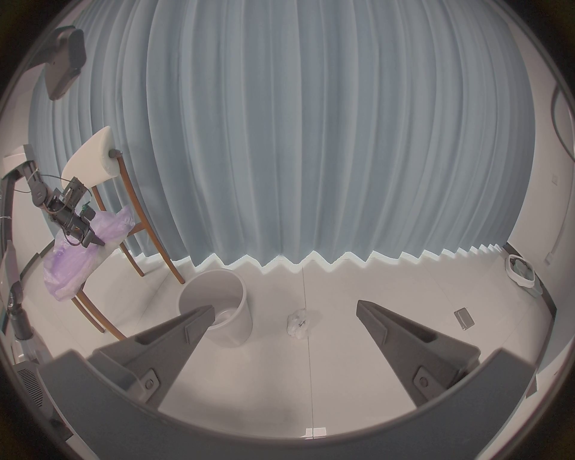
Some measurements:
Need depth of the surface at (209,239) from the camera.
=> about 82.8cm
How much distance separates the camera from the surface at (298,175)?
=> about 55.7cm
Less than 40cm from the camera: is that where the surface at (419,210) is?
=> nope
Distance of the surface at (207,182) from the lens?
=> about 58.0cm
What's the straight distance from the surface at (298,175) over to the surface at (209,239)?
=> about 60.5cm
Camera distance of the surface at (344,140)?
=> about 49.4cm
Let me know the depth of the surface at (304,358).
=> about 44.1cm
